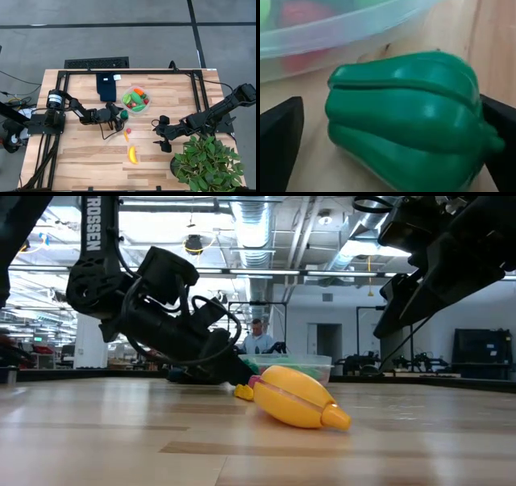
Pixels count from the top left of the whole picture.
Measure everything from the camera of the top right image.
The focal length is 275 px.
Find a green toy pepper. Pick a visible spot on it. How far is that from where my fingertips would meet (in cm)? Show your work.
Where the fingertips would meet: at (384, 107), depth ~ 11.0 cm
Green toy pepper: at (403, 125), depth ~ 7.9 cm
Forward = object depth - fingertip depth = 7.9 - 11.0 = -3.1 cm
Right of the fingertips ~ 0.3 cm
Down from the fingertips ~ 0.0 cm
Total distance = sqrt(forward**2 + right**2 + down**2) = sqrt((-3.1)**2 + 0.3**2 + 0.0**2) = 3.1 cm
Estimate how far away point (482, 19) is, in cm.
17.4
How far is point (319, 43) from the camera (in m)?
0.104
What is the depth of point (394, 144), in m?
0.083
